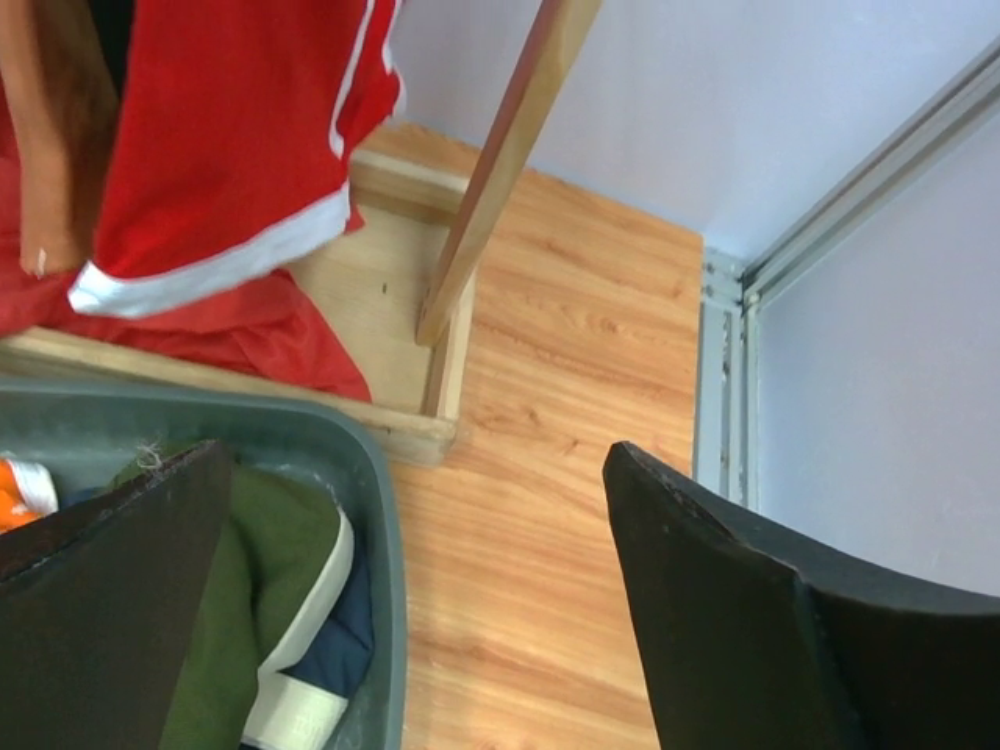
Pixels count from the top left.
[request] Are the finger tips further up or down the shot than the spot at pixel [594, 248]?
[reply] down
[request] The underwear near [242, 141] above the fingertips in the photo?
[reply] yep
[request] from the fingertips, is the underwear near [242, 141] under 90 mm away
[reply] nope
